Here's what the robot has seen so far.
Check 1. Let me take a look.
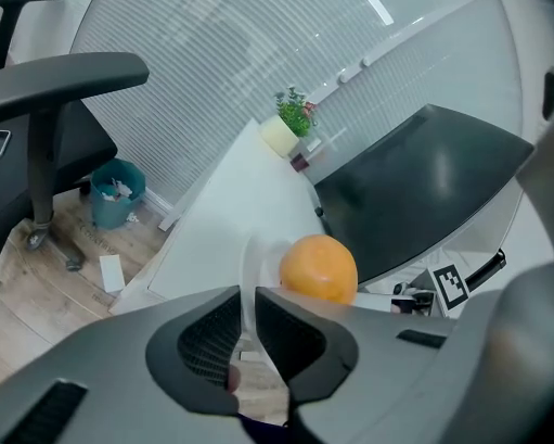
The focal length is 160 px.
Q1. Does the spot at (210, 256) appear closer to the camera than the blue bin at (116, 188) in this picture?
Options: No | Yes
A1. Yes

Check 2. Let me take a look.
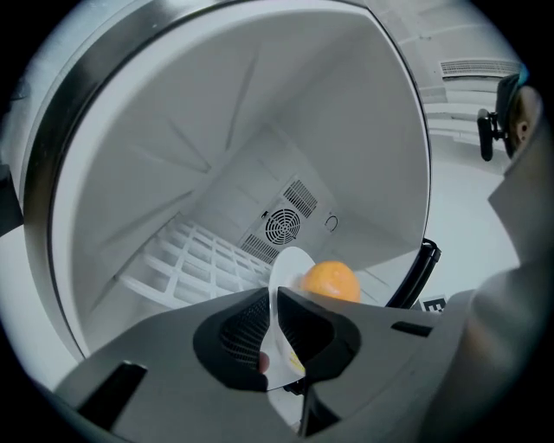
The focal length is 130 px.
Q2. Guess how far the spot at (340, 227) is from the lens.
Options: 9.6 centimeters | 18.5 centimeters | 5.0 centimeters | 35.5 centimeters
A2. 35.5 centimeters

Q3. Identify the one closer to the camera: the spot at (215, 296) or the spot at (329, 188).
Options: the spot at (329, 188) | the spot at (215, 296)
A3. the spot at (215, 296)

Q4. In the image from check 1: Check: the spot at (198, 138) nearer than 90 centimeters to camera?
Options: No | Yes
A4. Yes

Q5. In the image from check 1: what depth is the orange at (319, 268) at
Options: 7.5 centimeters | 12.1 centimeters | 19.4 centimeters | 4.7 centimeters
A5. 12.1 centimeters

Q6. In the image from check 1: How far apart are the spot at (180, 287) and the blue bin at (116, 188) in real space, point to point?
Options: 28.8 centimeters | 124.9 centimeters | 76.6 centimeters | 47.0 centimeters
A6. 76.6 centimeters

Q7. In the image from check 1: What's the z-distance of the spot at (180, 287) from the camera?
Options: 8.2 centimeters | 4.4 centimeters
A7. 8.2 centimeters

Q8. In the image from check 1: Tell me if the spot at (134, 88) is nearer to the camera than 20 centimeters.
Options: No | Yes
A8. No

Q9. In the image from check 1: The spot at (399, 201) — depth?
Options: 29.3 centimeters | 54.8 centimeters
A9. 29.3 centimeters

